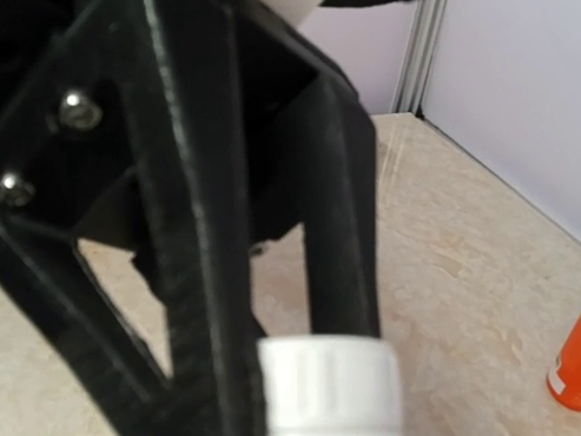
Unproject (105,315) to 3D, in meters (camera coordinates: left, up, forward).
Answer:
(0.030, -0.016, 0.096)

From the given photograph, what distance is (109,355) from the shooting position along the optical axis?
0.284 feet

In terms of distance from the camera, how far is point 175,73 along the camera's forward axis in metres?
0.082

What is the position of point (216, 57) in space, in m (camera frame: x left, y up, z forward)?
(0.012, 0.025, 0.091)

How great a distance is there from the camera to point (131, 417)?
3.22 inches

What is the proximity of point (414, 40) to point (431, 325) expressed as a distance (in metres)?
0.545

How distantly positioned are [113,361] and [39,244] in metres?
0.031

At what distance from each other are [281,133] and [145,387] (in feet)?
0.224

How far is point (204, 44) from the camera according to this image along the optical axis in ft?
0.294

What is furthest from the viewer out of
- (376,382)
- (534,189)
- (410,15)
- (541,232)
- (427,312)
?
(410,15)

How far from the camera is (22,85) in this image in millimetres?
96

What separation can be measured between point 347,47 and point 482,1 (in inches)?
8.33

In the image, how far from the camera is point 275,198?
13.4 cm

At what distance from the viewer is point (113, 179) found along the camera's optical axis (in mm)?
106

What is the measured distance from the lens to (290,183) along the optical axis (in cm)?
12.9

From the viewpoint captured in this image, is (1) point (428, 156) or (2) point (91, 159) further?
(1) point (428, 156)

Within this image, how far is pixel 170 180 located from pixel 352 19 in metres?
0.836

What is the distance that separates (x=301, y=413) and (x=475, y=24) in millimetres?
861

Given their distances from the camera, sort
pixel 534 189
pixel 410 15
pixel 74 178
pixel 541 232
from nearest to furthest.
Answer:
1. pixel 74 178
2. pixel 541 232
3. pixel 534 189
4. pixel 410 15

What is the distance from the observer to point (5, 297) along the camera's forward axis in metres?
0.490

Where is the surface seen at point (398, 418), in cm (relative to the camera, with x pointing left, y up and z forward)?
(-1.6, -2.9, 8.5)

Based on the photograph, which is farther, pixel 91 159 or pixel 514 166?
pixel 514 166

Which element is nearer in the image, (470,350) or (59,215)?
(59,215)
